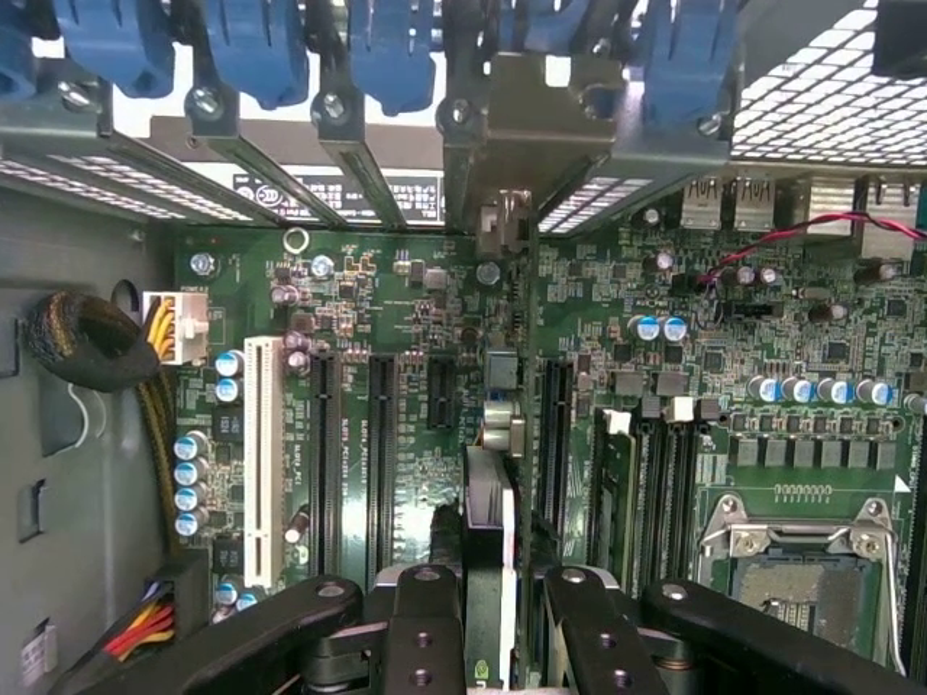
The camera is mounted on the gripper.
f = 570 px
I'd like the distance from the camera to the white connector at <262, 351>. Use cm. Round it. Answer in JSON.
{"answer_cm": 19}
How long is it, the white connector at <262, 351>, in cm? Round it. Answer in JSON.
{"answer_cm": 9}
i wonder if the white connector at <262, 351> is wider than 3 cm
Answer in JSON.
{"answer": false}
From where this photo was taken, how far away is the motherboard at <726, 430>, in cm? Round it. Answer in JSON.
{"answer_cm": 21}
Distance between the motherboard at <726, 430> and the white connector at <262, 351> please
Use cm. Round it. Answer in JSON.
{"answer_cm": 17}
